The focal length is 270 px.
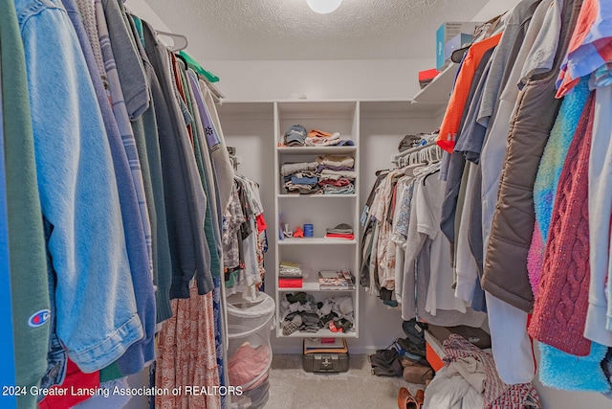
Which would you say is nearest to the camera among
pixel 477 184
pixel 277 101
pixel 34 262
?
pixel 34 262

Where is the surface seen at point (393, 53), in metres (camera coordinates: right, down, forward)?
(0.71, -1.23, 2.16)

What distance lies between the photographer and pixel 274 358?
7.42ft

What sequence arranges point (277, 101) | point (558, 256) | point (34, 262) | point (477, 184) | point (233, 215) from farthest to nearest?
point (277, 101) > point (233, 215) > point (477, 184) > point (558, 256) > point (34, 262)

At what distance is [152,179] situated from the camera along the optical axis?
25.1 inches

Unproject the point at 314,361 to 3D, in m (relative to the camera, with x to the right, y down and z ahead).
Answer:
(0.06, 1.21, 2.05)

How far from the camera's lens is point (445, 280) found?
1267 millimetres

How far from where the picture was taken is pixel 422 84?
1679mm

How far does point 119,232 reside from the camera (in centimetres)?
45

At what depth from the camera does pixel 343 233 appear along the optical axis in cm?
218

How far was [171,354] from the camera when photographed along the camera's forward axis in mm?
1136

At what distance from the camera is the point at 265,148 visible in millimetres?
2354

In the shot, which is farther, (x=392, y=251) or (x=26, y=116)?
(x=392, y=251)

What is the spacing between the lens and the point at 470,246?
715 millimetres

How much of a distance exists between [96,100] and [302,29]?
1.74 m

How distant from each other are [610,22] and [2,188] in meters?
0.91

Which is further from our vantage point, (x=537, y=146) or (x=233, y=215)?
(x=233, y=215)

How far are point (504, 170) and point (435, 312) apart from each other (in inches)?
36.0

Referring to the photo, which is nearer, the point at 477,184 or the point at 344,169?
the point at 477,184

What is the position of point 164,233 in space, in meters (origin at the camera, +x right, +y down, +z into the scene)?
(-0.35, 0.07, 0.65)

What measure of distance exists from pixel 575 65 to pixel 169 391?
162 centimetres

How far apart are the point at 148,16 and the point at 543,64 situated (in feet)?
6.49

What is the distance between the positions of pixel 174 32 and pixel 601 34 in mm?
2187
